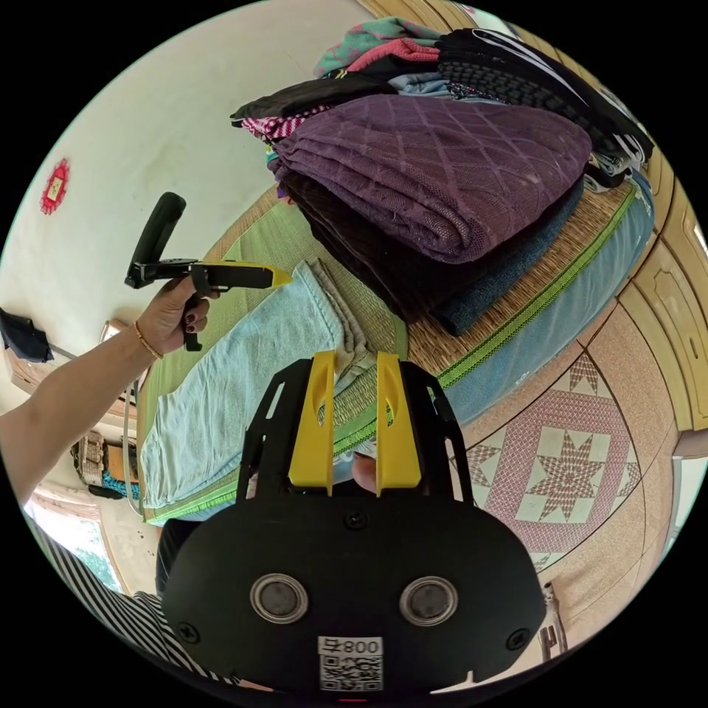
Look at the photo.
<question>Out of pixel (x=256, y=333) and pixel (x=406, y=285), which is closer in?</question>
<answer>Pixel (x=406, y=285)</answer>
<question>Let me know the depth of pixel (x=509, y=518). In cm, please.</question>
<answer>49.2 centimetres</answer>
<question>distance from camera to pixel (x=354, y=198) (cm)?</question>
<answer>16.8 centimetres</answer>
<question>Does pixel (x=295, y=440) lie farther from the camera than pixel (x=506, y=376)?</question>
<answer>No</answer>
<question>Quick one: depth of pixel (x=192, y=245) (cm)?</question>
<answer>70.8 centimetres</answer>
